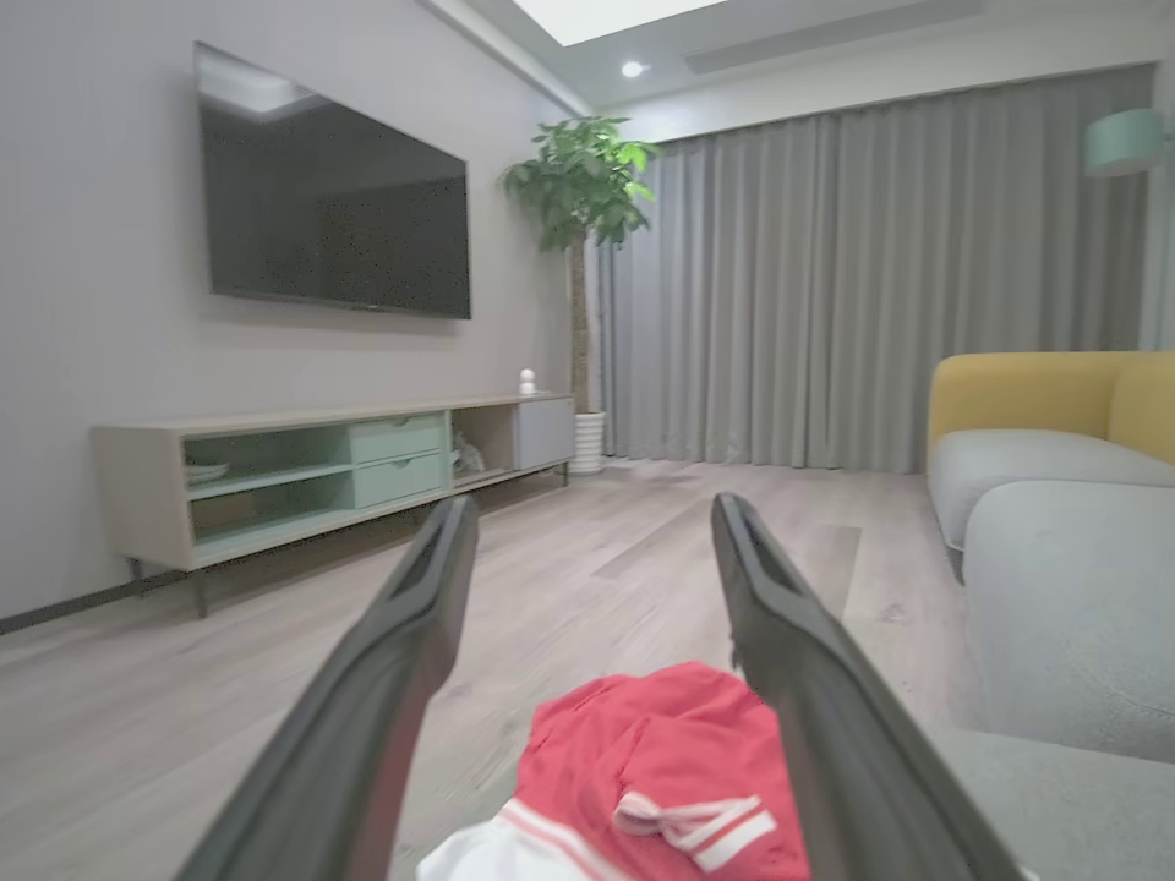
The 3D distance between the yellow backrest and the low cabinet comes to 2.71 meters.
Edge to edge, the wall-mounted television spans 0.73 meters.
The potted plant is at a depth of 3.15 meters.
